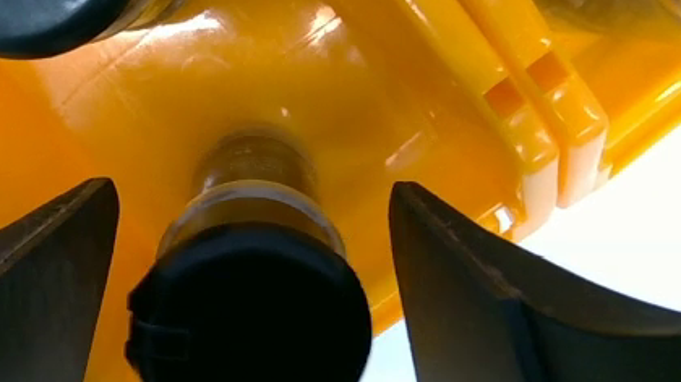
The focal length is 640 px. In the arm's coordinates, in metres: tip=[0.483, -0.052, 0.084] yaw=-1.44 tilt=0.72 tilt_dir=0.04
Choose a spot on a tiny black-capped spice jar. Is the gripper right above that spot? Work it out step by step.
Tiny black-capped spice jar: at (252, 334)
Spot straight below the gripper: (252, 192)
Gap right in the picture ≈ -0.001 m
Gap up in the picture ≈ -0.011 m
Picture right, in the arm's axes = (cos(yaw), sin(yaw)) = (cos(-1.44), sin(-1.44)) = (0.130, -0.991)
Picture up, in the arm's axes = (-sin(yaw), cos(yaw)) = (0.991, 0.130)
Move = gap right × picture right + gap up × picture up = -0.001 × (0.130, -0.991) + (-0.011) × (0.991, 0.130) = (-0.011, 0.000) m
Goal = tip + move = (0.483, -0.052) + (-0.011, 0.000) = (0.472, -0.052) m
Length of the move = √((-0.011)² + 0.000²) = 0.011 m
Lined up (within 0.02 m)? 0.011 < 0.02, so yes
